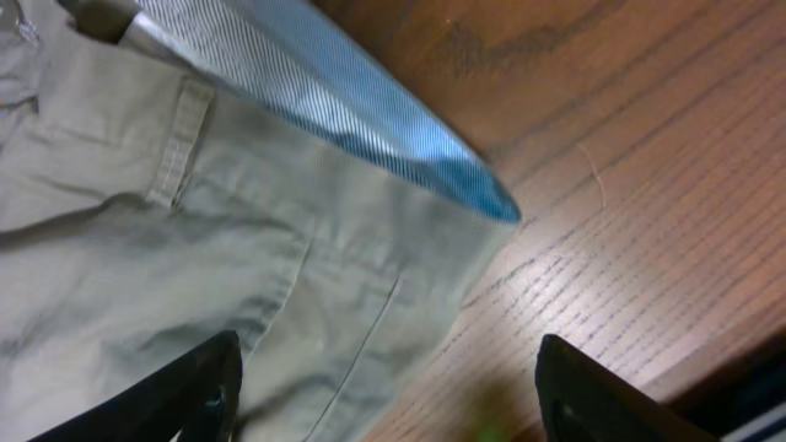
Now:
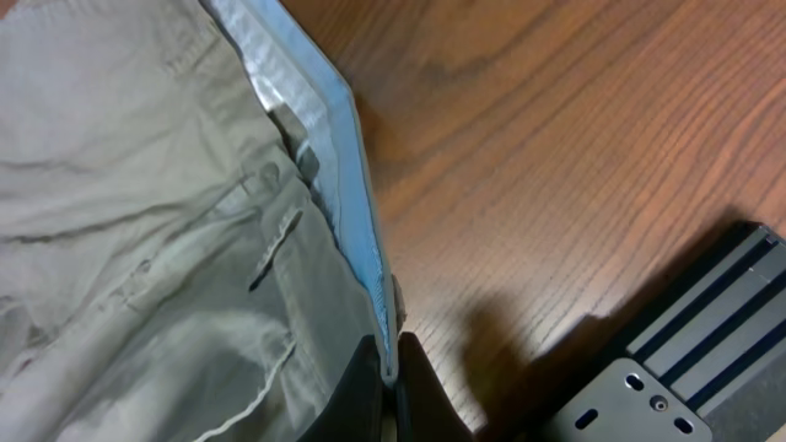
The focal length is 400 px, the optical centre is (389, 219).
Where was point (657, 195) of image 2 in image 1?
[769, 262]
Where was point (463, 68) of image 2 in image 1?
[516, 42]
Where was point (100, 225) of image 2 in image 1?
out of view
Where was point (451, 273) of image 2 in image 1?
[463, 347]
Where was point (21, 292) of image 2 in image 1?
out of view
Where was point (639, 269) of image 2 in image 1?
[716, 351]
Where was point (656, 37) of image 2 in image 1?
out of view
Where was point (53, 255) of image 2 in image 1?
out of view
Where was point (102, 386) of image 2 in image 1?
out of view
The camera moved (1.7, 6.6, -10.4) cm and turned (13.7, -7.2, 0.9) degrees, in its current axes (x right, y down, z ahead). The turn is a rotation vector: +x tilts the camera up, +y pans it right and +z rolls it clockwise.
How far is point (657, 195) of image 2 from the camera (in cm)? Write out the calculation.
Match in image 1: (769, 262)
Lens distortion: small
With the camera's turn undone = (769, 262) rotated by (-13.7, 7.2, -0.9) degrees = (909, 370)
Disparity in x = 909 − 657 = 252 px
Pixels from centre = 909 − 389 = 520 px
Depth = (focal length × move right − pixels from centre × move ahead) ÷ disparity = (400 × 1.7 − 520 × (-10.4)) ÷ 252 = (680 − (-5408)) ÷ 252 = 6088 ÷ 252 = 24.2 cm
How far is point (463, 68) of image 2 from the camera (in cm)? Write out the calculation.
Match in image 1: (516, 42)
Lens distortion: small
With the camera's turn undone = (516, 42) rotated by (-13.7, 7.2, -0.9) degrees = (560, 140)
Disparity in x = 560 − 463 = 97 px
Pixels from centre = 560 − 389 = 171 px
Depth = (focal length × move right − pixels from centre × move ahead) ÷ disparity = (400 × 1.7 − 171 × (-10.4)) ÷ 97 = (680 − (-1778.4)) ÷ 97 = 2458.4 ÷ 97 = 25.3 cm
